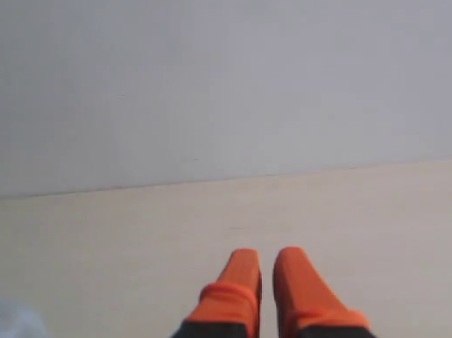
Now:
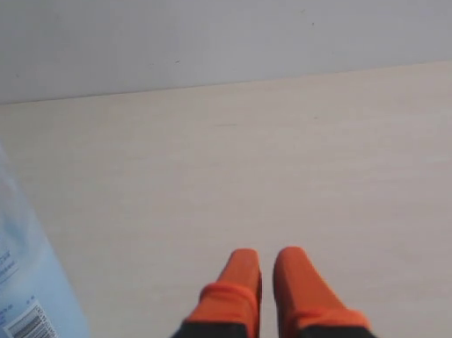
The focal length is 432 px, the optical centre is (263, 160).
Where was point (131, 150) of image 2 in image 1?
[151, 259]
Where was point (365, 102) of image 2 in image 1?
[367, 210]
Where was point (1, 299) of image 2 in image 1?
out of view
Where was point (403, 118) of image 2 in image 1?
[402, 231]
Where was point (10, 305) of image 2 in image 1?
out of view
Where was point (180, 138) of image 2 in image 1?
[196, 246]
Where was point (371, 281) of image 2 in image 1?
out of view
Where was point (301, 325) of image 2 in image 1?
on the gripper
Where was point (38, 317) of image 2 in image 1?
out of view
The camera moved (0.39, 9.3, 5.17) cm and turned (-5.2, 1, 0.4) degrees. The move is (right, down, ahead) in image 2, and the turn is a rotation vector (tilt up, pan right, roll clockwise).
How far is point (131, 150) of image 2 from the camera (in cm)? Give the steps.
Match in image 1: (151, 259)
Lens distortion: small
Corrected for the turn = (151, 259) rotated by (5.2, -1, -0.4) degrees = (145, 220)
Parallax in y = 220 − 150 = 70 px
Pixels from centre = 220 − 160 = 60 px
Depth = (focal length × move down − pixels from centre × move ahead) ÷ parallax = (432 × 9.3 − 60 × 5.17) ÷ 70 = (4017.6 − 310.2) ÷ 70 = 3707.4 ÷ 70 = 53.0 cm
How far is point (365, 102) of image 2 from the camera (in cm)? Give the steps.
Match in image 1: (367, 210)
Lens distortion: small
Corrected for the turn = (367, 210) rotated by (5.2, -1, -0.4) degrees = (359, 170)
Parallax in y = 170 − 102 = 68 px
Pixels from centre = 170 − 160 = 10 px
Depth = (focal length × move down − pixels from centre × move ahead) ÷ parallax = (432 × 9.3 − 10 × 5.17) ÷ 68 = (4017.6 − 51.7) ÷ 68 = 3965.9 ÷ 68 = 58.3 cm
